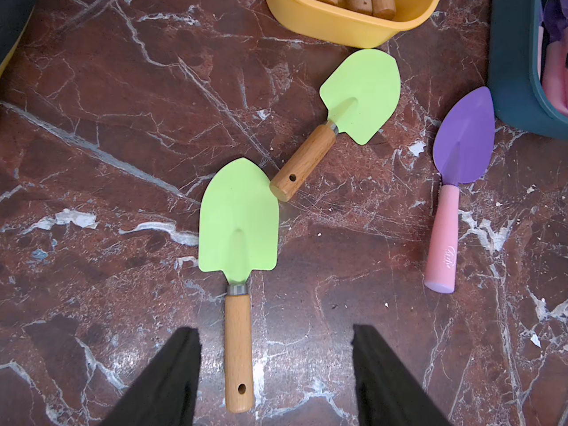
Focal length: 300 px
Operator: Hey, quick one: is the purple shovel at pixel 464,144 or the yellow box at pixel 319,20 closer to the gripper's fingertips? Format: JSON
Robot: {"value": "yellow box"}
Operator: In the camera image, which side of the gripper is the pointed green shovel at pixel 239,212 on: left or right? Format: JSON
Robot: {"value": "left"}
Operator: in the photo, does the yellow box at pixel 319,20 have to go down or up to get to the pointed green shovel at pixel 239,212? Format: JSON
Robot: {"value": "down"}
